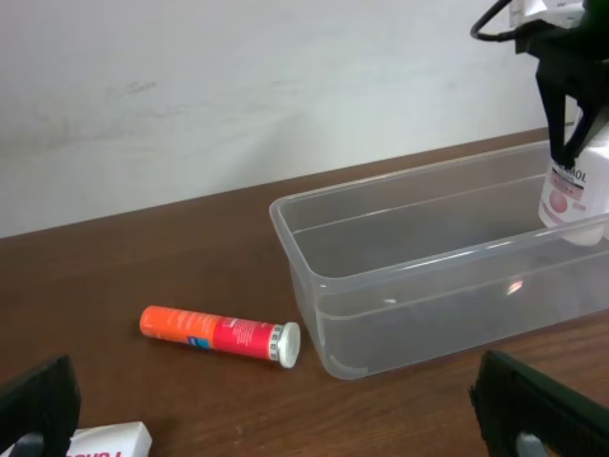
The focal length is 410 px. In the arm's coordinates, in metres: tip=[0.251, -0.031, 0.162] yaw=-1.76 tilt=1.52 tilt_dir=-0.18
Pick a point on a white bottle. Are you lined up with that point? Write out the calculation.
White bottle: at (584, 191)
Going straight down, the gripper lands: below the picture
Offset right in the picture ≈ 0.236 m
Offset up in the picture ≈ 0.237 m
Picture right, in the arm's axes = (cos(yaw), sin(yaw)) = (cos(-1.76), sin(-1.76)) = (-0.188, -0.982)
Picture up, in the arm's axes = (-sin(yaw), cos(yaw)) = (0.982, -0.188)
Move = offset right × picture right + offset up × picture up = 0.236 × (-0.188, -0.982) + 0.237 × (0.982, -0.188) = (0.188, -0.276) m
Goal = tip + move = (0.251, -0.031) + (0.188, -0.276) = (0.439, -0.307) m
Length of the move = √(0.188² + (-0.276)²) = 0.334 m
Lined up (within 0.02 m)? 0.334 ≥ 0.02, so no
